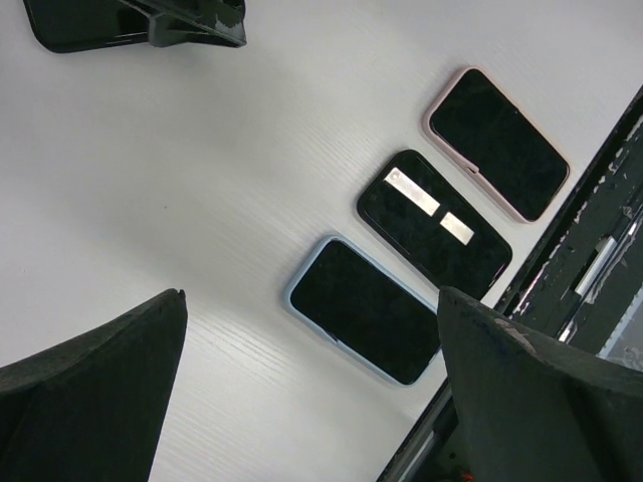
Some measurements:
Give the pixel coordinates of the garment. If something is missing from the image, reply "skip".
skip
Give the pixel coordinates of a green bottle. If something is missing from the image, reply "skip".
skip
